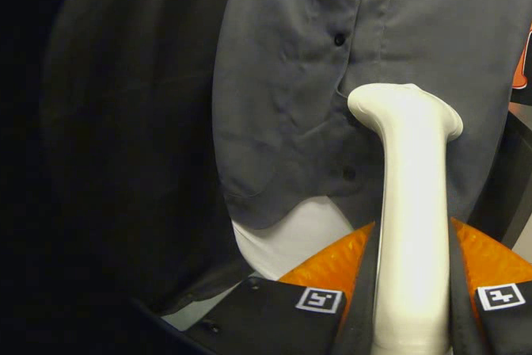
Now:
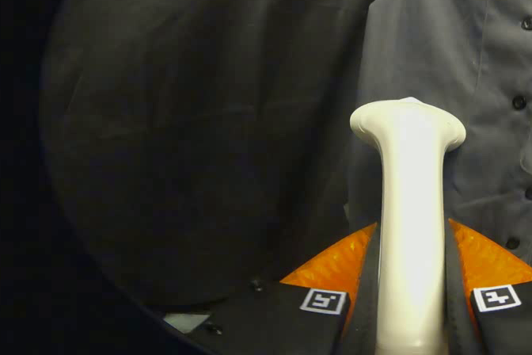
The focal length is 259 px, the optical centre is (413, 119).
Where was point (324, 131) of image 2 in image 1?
[212, 105]
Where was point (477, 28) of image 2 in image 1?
out of view
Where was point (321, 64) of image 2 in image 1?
[209, 39]
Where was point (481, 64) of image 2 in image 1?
[312, 13]
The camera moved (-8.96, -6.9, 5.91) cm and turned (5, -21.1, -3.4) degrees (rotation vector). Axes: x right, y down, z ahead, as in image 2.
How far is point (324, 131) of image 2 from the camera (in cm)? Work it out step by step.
Same point in image 1: (212, 105)
Lens distortion: too large to triangulate
Depth by eye ≈ 87.0 cm
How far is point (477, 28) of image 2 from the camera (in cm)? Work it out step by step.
Same point in image 1: out of view, so can't triangulate
Depth by eye ≈ 30.3 cm
